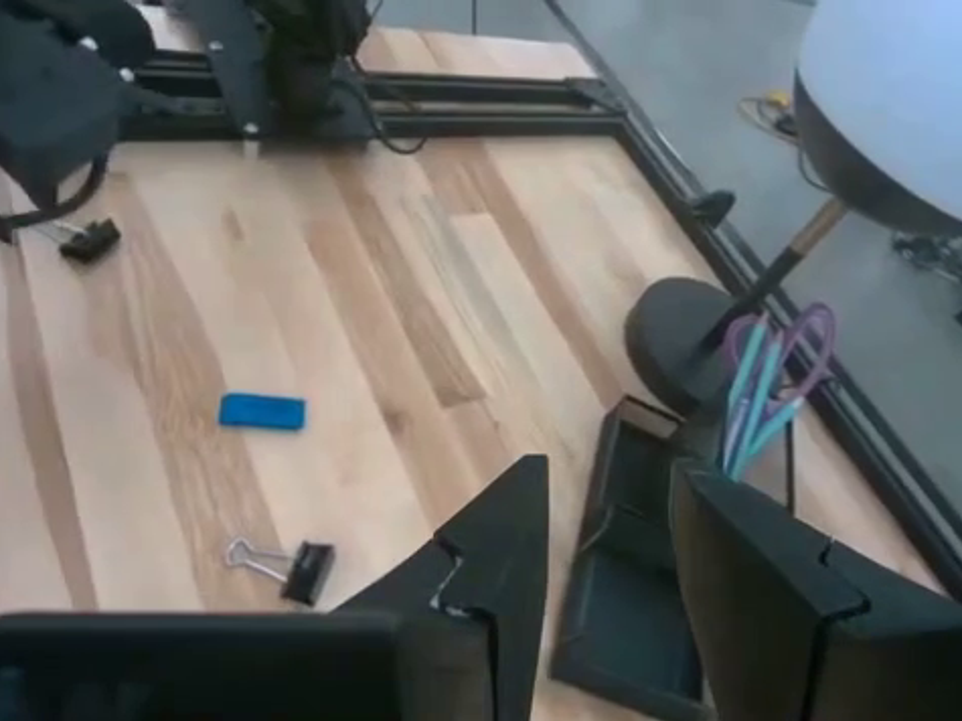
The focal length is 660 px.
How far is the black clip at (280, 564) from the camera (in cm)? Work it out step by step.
Actual size: about 5.8 cm
Opposite edges: (227, 549), (326, 577)
Apparent size = sqrt((326 - 227)^2 + (577 - 549)^2) = 103 px
Depth = focal length * actual size / apparent size = 660 * 5.8 / 103 = 37.2 cm
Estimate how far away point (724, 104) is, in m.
3.143
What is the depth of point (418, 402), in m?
0.470
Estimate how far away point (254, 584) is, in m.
0.363
